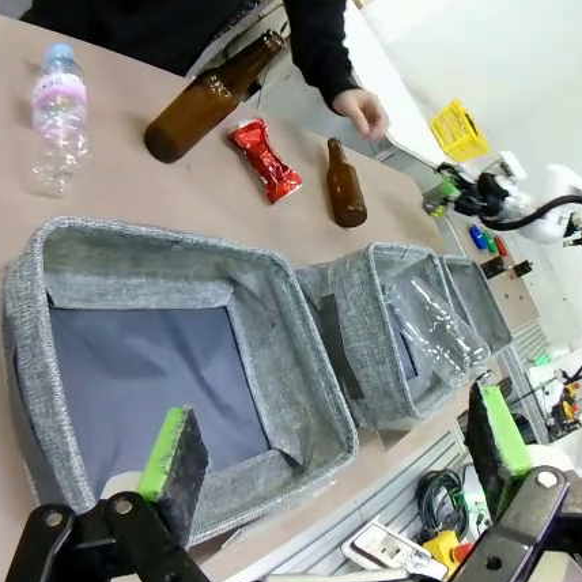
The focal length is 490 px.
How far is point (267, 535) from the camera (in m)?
0.41
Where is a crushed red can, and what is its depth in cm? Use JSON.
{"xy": [280, 178], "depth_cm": 65.7}
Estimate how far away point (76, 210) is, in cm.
41.3
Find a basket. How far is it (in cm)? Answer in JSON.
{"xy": [458, 138], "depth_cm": 231.5}
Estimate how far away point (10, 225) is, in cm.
34.8
